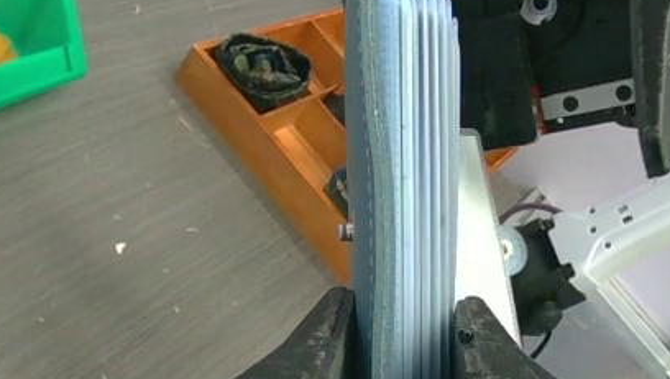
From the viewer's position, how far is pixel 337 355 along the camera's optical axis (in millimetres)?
107

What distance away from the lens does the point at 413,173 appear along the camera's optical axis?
0.120 m

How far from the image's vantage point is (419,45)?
12.3cm

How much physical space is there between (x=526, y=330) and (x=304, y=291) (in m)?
0.201

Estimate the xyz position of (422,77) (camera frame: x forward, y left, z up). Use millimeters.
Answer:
(122, -15, 19)

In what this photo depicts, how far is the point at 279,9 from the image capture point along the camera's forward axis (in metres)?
0.848

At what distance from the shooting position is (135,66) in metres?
0.665

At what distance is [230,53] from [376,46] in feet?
1.802

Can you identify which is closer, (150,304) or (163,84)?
(150,304)

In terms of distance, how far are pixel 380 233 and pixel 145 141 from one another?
1.741 ft

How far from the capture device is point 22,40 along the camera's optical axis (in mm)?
591

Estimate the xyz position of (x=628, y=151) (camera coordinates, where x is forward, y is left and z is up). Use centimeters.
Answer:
(84.7, -36.4, 4.7)

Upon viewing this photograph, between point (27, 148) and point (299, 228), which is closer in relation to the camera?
point (27, 148)

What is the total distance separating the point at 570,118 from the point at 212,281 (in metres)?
0.375

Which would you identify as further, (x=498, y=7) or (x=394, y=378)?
(x=498, y=7)

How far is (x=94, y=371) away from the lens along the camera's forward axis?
1.586 ft

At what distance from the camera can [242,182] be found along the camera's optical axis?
25.77 inches
